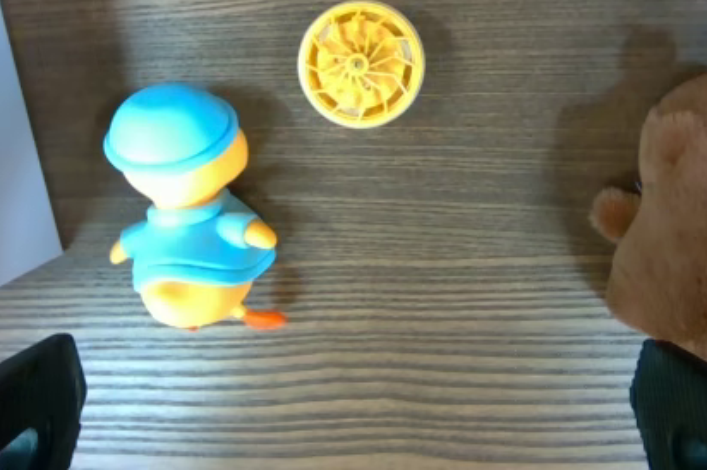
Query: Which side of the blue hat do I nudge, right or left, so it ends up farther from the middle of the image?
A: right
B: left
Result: A
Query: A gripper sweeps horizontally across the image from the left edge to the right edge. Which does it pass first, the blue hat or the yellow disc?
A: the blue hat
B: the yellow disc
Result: A
